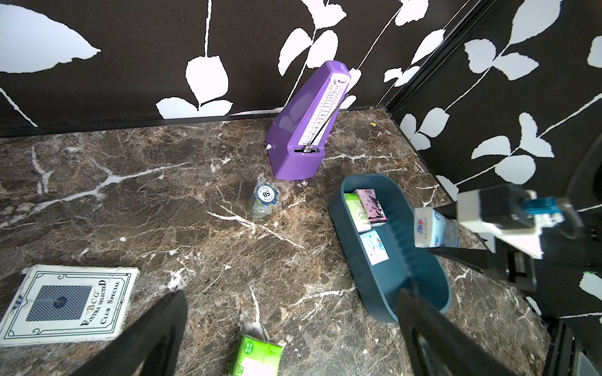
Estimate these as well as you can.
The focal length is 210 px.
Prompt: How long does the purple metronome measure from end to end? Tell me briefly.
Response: Around 20.2 centimeters, longest side.

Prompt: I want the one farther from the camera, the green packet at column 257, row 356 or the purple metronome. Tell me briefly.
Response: The purple metronome is farther.

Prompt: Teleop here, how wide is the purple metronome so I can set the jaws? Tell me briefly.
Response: About 9.6 centimeters, judging by the image.

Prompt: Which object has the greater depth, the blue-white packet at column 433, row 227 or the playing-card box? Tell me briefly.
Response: That would be the blue-white packet.

